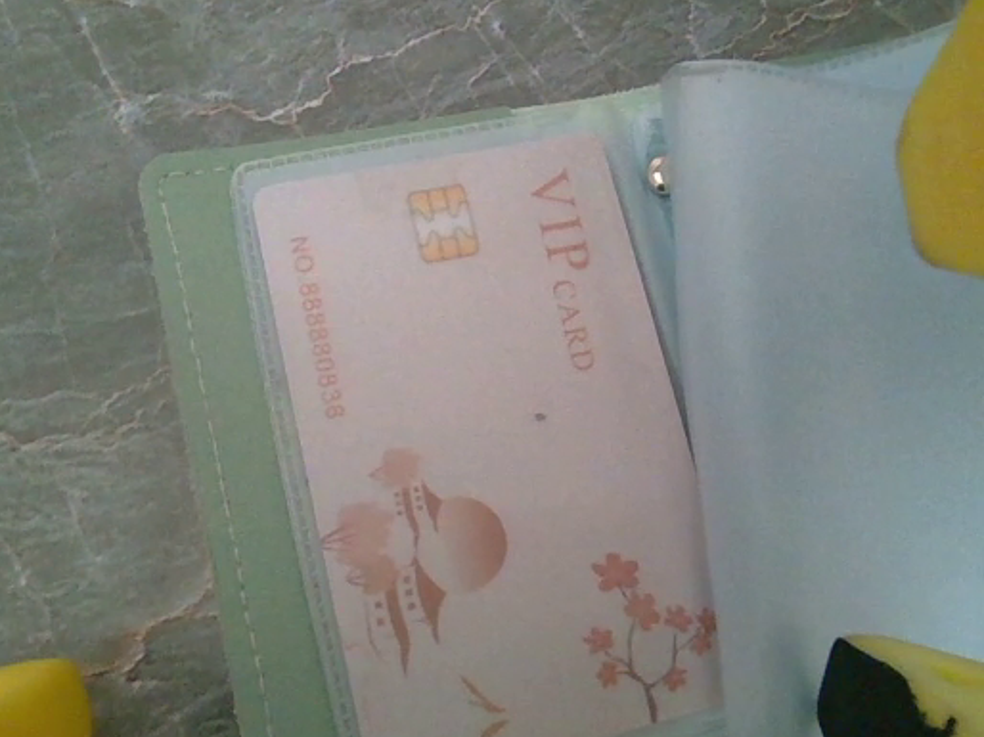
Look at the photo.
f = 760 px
[request] How far must the arm move sideways so the gripper is aligned with the open card holder @ (265,513)? No need to be exact. Write numbers in words.
[reply] Left: twenty-seven millimetres
[request] Please report the distance between the lens and the open card holder @ (265,513). No need to be exact. Write numbers in words.
[reply] One hundred eight millimetres
[request] What is the distance that the fingertips are from the VIP card @ (481,473)? No need to be exact. Write numbers in words.
[reply] Twenty-eight millimetres
[request] For pointing straight at the open card holder @ (265,513), is the needed shift up or down in the camera frame?
[reply] Up
